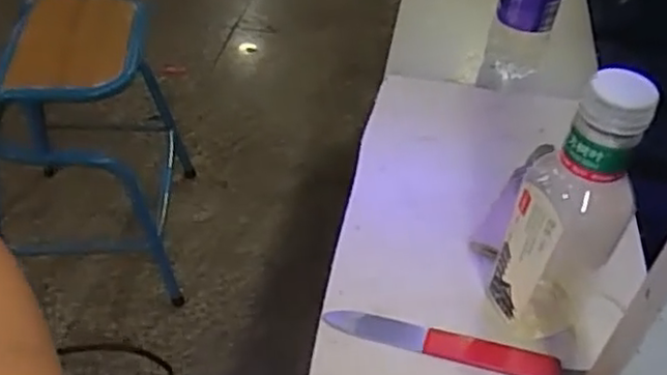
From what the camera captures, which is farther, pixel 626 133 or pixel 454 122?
pixel 454 122

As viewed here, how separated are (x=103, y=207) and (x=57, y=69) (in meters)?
0.311

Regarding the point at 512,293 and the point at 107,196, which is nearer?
the point at 512,293

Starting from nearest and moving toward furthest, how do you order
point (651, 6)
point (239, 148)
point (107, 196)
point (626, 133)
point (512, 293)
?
point (626, 133)
point (512, 293)
point (651, 6)
point (107, 196)
point (239, 148)

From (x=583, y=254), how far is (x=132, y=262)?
43.92 inches

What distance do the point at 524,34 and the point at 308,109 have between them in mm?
1114

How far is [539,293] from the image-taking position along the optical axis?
53.4 cm

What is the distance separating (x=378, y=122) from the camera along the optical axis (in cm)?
68.4

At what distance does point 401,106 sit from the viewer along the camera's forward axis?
2.330 ft

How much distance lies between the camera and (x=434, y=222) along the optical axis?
592 millimetres

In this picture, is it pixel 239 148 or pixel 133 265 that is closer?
pixel 133 265

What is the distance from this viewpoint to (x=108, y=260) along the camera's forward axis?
1442mm

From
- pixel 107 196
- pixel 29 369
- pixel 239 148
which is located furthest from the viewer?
pixel 239 148

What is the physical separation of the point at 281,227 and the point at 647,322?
3.944ft

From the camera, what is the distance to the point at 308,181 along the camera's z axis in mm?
1642

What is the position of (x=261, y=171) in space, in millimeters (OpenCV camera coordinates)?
(-171, -38, 1683)

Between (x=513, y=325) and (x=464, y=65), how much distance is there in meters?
0.366

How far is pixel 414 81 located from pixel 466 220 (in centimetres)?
20.9

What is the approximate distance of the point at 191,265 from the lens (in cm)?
146.1

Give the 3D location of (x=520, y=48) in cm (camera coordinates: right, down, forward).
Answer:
(20.4, -15.2, 77.5)

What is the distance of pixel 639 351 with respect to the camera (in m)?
0.364

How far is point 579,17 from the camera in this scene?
2.376 feet

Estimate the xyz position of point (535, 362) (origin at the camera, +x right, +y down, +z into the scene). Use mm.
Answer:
(143, 124, 501)
